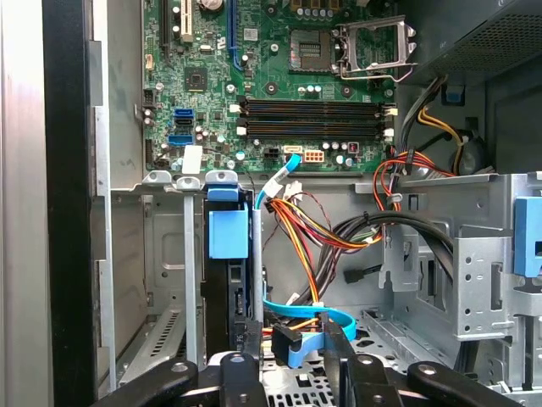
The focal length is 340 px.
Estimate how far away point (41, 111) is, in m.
0.322
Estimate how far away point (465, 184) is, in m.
0.237
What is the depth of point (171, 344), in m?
0.246
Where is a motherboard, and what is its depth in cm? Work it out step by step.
Pixel: (241, 85)
Opposite edges: (144, 86), (394, 86)
Apparent span = 394 - 144 = 250 px
True span ≈ 24.6 cm
Distance = focal length × true span / apparent span = 340 × 24.6 / 250 = 33.5 cm
